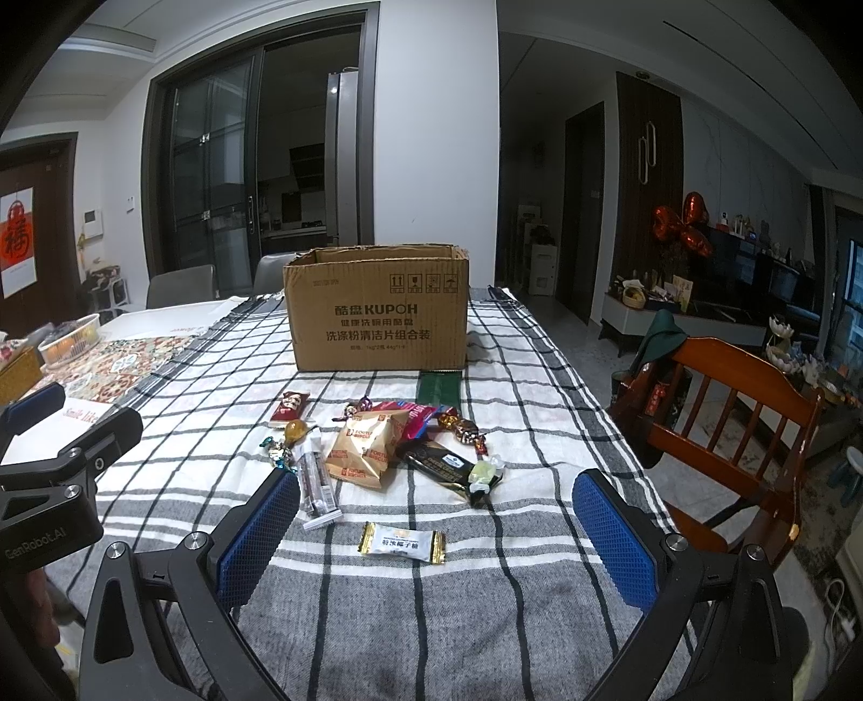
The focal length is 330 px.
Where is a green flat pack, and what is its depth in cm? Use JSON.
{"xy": [440, 387], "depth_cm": 37.3}
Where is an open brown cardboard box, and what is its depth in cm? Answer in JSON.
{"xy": [378, 310], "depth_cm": 37.0}
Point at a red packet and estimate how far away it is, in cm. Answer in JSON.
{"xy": [290, 406], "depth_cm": 31.2}
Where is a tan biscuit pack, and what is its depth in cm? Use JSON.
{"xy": [367, 445], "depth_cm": 24.5}
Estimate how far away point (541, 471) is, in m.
0.250
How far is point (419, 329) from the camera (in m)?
0.385
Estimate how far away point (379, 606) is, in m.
0.157
